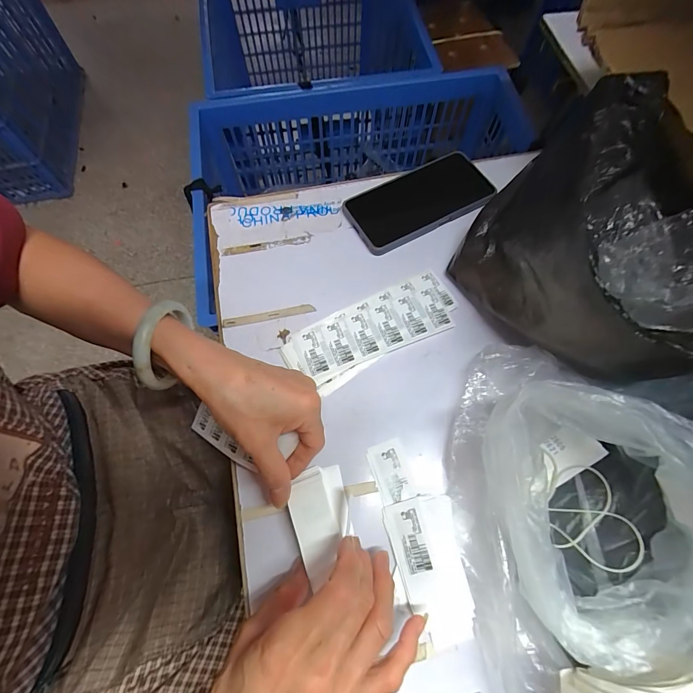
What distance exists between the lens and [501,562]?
246mm

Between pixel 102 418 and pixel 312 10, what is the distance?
5.344 feet

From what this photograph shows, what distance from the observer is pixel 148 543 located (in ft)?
0.919

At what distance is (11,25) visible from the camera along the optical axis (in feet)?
4.040

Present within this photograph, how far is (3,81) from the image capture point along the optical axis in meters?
1.150

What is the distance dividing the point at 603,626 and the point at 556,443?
0.121m

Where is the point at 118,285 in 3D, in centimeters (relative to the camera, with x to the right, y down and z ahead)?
(-17.6, -4.7, 26.6)

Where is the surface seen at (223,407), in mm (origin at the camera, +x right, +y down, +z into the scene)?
(-82, 41, 230)

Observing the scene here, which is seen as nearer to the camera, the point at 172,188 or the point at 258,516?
the point at 258,516

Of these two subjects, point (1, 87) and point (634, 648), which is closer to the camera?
point (634, 648)

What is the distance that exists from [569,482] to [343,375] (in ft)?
0.670

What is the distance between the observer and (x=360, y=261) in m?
0.388

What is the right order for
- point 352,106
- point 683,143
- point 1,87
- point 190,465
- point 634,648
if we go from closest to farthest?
point 634,648 < point 683,143 < point 190,465 < point 352,106 < point 1,87

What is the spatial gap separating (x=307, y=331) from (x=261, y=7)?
1565 millimetres

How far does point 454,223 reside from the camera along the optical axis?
1.296 feet

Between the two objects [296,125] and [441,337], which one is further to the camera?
[296,125]

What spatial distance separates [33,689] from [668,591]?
41.2 centimetres

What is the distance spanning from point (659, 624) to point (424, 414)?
0.192 m

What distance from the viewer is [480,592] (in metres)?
0.253

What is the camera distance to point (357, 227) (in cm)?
37.5

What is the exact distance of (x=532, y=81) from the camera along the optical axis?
3.390 feet

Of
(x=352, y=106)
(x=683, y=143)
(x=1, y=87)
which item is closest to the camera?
(x=683, y=143)

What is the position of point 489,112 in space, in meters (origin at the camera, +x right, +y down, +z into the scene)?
(0.390, -0.641, 0.942)
